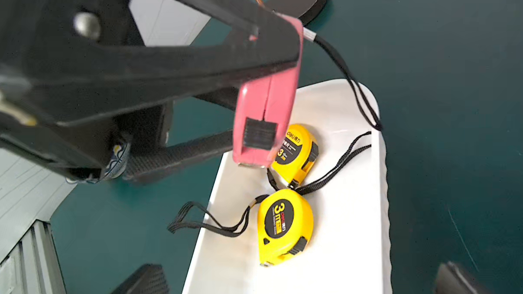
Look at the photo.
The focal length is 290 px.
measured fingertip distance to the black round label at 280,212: 19.5 centimetres.
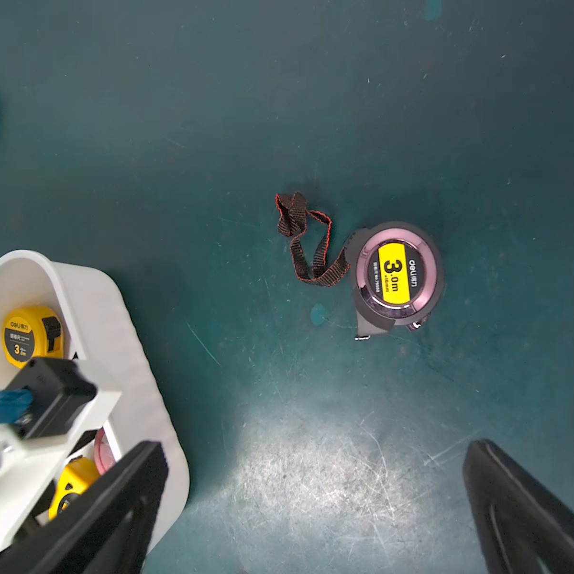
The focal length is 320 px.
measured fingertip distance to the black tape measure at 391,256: 13.2 centimetres.
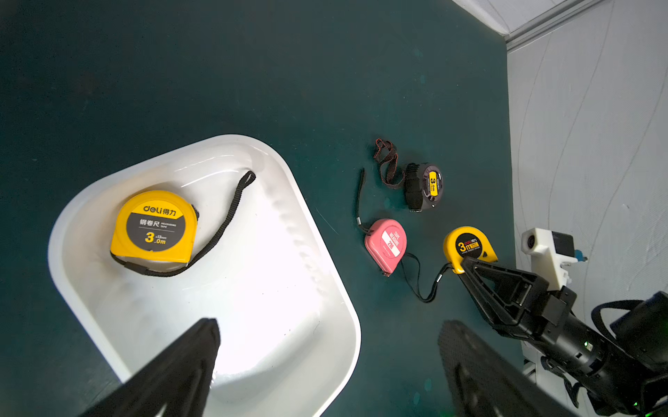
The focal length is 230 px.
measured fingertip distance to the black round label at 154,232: 17.4 centimetres.
